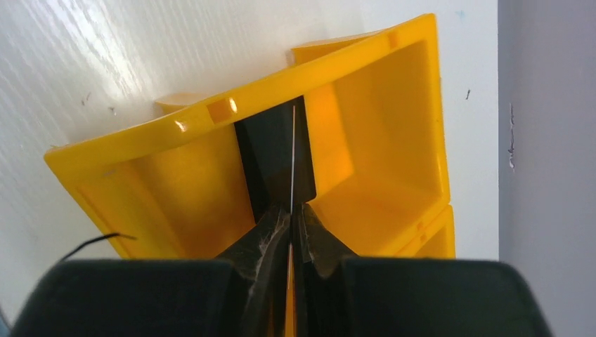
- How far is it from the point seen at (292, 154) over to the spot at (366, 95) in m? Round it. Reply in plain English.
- Approximately 0.06 metres.
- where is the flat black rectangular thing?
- inside the yellow bin
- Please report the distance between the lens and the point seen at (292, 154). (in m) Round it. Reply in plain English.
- 0.20 metres.
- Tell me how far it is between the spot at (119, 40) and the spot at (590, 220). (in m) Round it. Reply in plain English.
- I get 0.55 metres.
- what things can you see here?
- a yellow plastic bin with compartments, a flat black rectangular object, a thin dark wire or cable end, and the black gripper.
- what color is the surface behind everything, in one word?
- white
